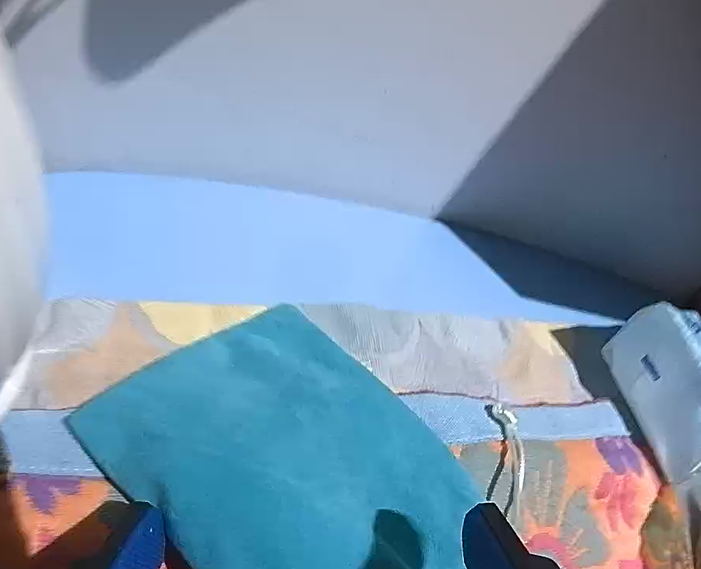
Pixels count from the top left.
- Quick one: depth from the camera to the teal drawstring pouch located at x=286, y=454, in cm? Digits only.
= 12.2
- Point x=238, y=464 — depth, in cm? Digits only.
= 11.5
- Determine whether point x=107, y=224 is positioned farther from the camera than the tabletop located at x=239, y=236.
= no
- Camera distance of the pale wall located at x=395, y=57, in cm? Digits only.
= 19.9
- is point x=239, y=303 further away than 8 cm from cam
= yes
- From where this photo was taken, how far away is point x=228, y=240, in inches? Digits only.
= 8.0
